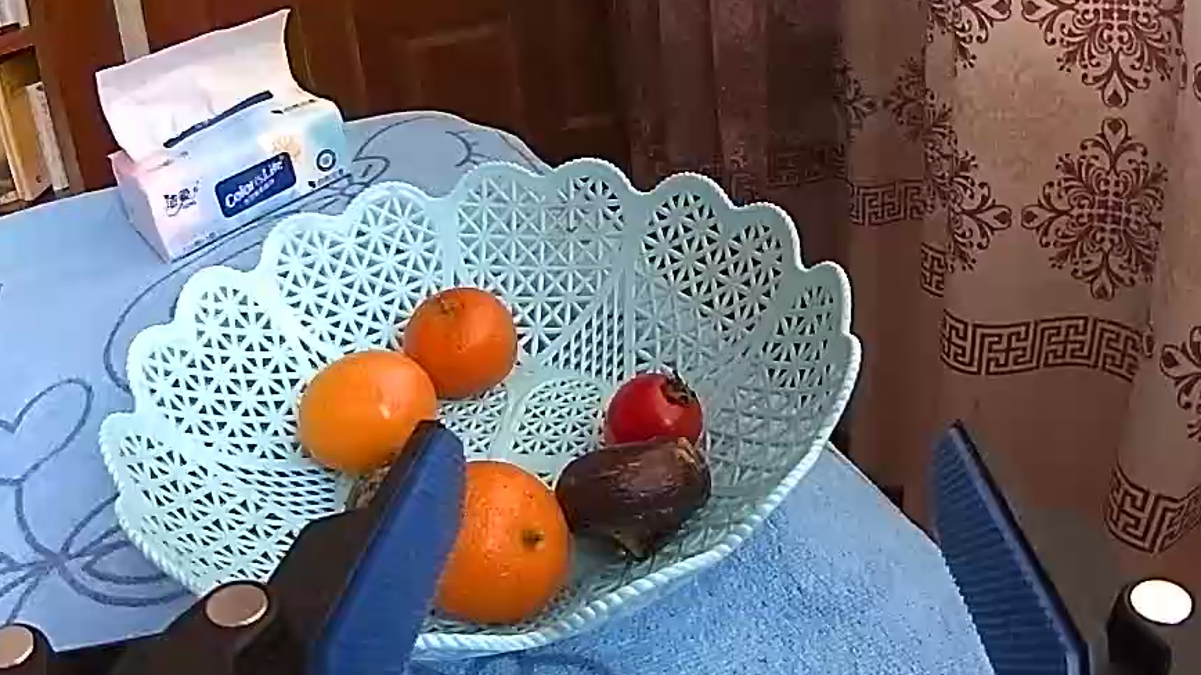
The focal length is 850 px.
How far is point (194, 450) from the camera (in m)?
0.215
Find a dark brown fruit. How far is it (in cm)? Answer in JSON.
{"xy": [633, 490], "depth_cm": 19.9}
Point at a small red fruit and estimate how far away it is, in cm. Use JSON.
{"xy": [653, 410], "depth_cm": 23.9}
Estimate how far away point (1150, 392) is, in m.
0.442
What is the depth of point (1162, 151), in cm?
56.0
